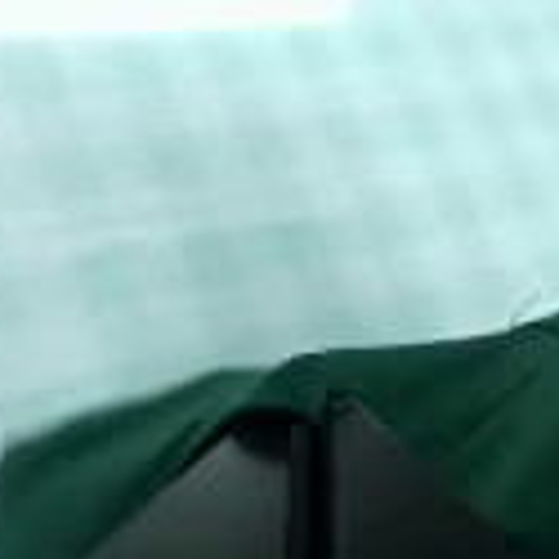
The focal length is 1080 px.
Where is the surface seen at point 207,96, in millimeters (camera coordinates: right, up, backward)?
(-54, 139, -815)

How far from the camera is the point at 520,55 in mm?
998

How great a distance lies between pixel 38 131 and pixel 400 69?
334mm

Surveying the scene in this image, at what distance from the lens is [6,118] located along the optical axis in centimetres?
73.3

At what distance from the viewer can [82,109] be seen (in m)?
0.76

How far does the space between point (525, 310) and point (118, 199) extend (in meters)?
0.34

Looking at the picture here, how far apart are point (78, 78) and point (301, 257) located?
205 mm

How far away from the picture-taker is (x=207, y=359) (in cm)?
71.6

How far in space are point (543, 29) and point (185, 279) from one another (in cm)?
49.9

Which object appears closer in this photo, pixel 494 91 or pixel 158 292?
pixel 158 292

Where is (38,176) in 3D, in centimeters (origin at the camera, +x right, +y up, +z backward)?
(-16.0, 6.9, -72.2)

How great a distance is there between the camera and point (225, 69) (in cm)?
83.6

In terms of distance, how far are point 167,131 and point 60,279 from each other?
0.15 meters

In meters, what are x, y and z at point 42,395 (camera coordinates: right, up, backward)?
(-0.143, -0.070, -0.657)

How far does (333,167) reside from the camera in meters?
0.84

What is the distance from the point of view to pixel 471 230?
2.866 feet

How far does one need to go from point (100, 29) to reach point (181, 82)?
0.231 ft

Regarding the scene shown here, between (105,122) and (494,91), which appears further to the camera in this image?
(494,91)

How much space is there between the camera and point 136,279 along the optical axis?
2.361 feet

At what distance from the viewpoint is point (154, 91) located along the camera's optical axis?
31.33 inches
